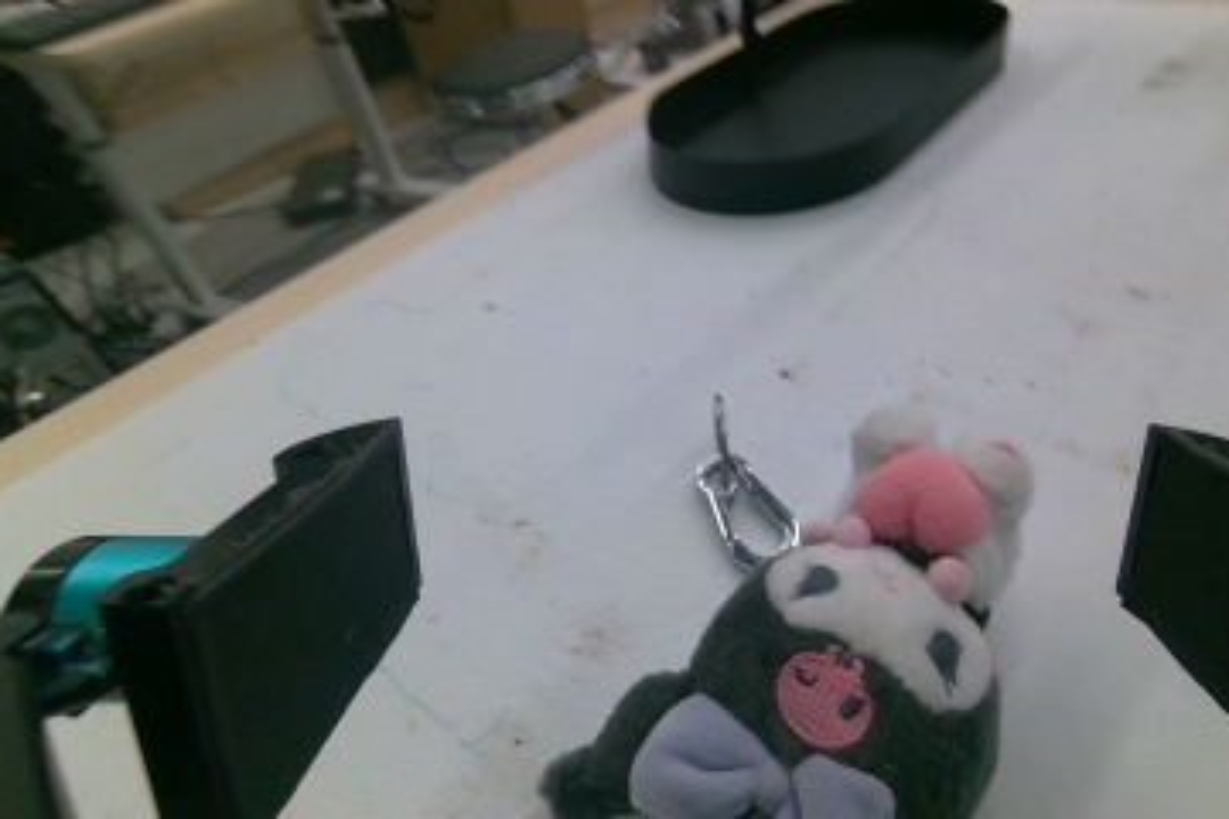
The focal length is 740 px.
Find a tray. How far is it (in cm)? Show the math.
Pixel: (800, 117)
Edge pixels: (650, 127), (985, 84)
Size in the image = sqrt((985 - 650)**2 + (127 - 84)**2) = 338 px
True size ~ 20.5 cm
Distance from the camera = focal length * true size / size in the image = 740 * 20.5 / 338 = 44.9 cm
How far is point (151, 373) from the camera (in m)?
0.40
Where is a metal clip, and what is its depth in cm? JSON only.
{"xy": [725, 476], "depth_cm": 25.1}
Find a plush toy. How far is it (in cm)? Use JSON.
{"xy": [827, 718], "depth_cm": 14.1}
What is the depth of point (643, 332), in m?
0.32
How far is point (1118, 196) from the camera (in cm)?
35.0
